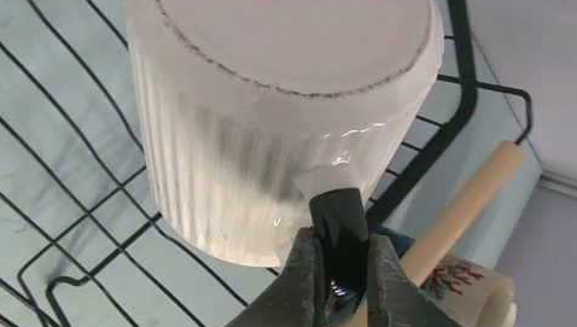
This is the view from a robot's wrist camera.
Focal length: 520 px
From the spot at pixel column 71, row 264, how far is the spot at pixel column 478, row 42? In mm, please. A rough figure will do.

512 mm

In this picture, how far from the camera is the spot at pixel column 89, row 199? In mm, please. A rough figure will do.

373 mm

What distance separates the spot at pixel column 478, row 42 from the camera? In mm, please. A rough figure will do.

630 mm

Estimate depth: the spot at pixel column 74, row 47. In mm, please. A rough figure will do.

339 mm

At what distance from the camera does the spot at pixel column 109, row 275 appear? In mm, please. A rough figure will do.

400 mm

Depth of the spot at pixel column 232, row 60 from the viewer? In mm, please. A rough figure will do.

113 mm

What is the depth value of the spot at pixel column 71, row 264? In mm, please. A rough figure will do.

380 mm

How far off is the spot at pixel column 215, row 121 from whoever took this picture? In mm, please. A rough figure will do.

115 mm

